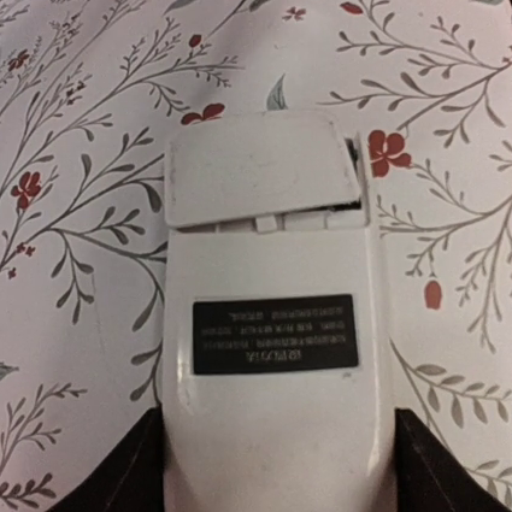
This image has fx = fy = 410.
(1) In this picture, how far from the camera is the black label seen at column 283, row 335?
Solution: 89 mm
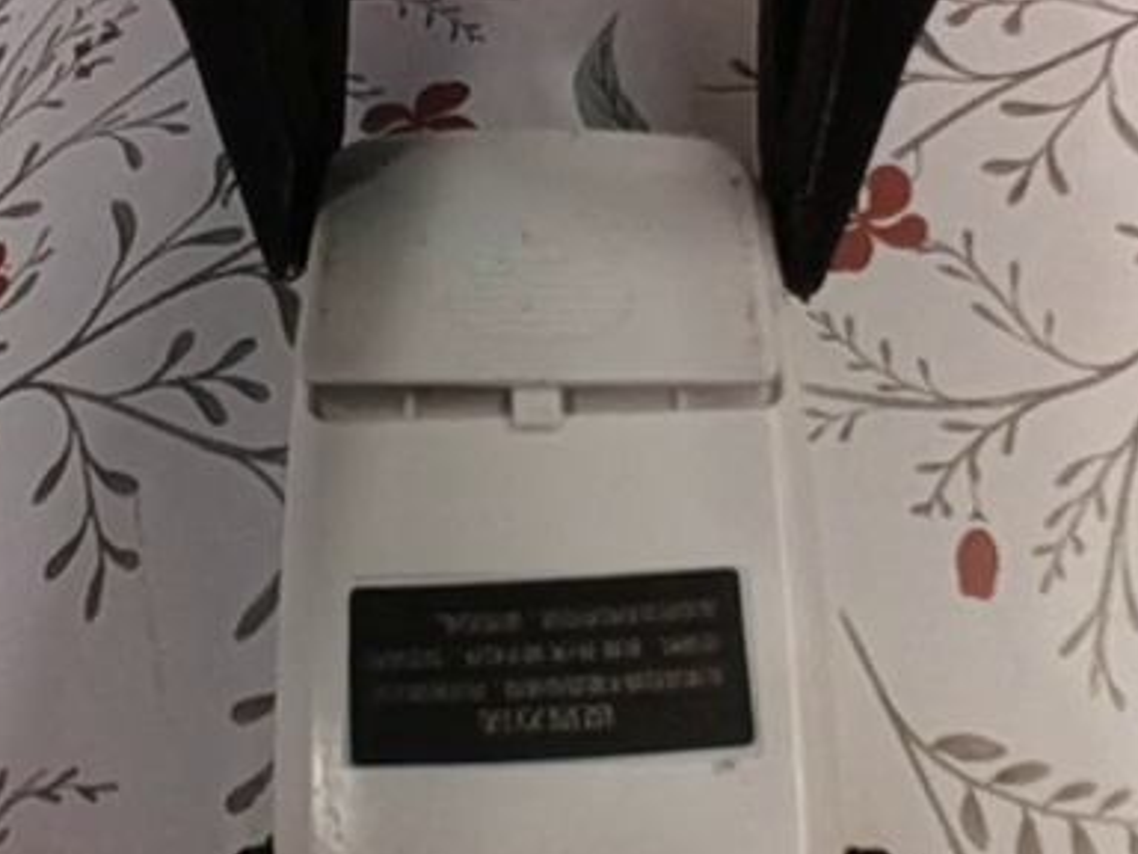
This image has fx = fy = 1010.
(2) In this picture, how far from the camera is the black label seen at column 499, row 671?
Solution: 89 mm
